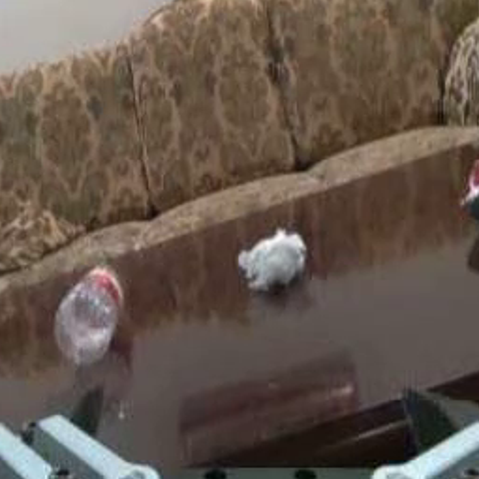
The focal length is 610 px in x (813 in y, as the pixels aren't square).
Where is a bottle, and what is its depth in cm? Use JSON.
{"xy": [89, 310], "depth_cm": 67.9}
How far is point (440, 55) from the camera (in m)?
2.115
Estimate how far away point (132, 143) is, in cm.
219.5
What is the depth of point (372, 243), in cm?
75.7
